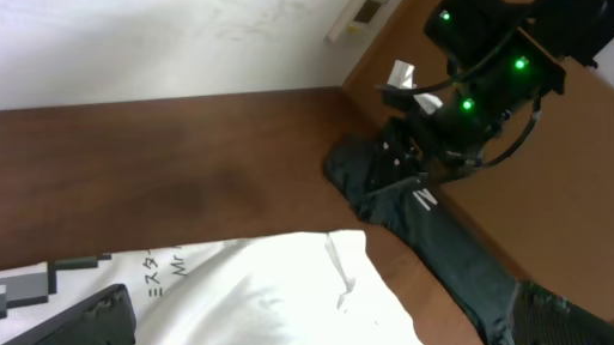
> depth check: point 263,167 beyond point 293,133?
no
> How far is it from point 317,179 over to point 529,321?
591 millimetres
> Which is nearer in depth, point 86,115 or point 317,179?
point 86,115
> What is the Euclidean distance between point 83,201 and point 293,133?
405 millimetres
